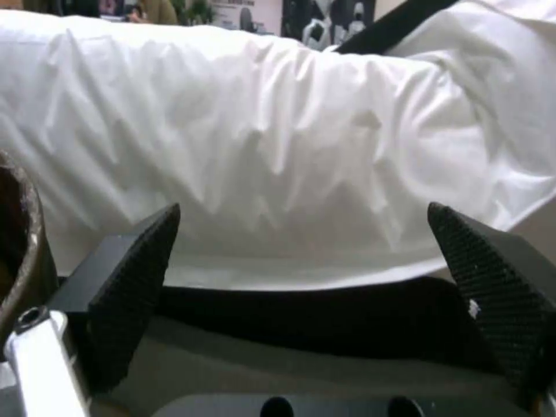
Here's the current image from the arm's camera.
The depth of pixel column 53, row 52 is 15.0 in.
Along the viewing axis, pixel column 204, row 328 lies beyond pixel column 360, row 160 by 6.9 in.
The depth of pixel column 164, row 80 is 14.1 in.
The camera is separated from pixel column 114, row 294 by 3.0 in.
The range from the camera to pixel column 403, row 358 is 20.5 in.
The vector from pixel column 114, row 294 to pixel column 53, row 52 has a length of 17.3 in.
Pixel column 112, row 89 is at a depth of 14.4 in.
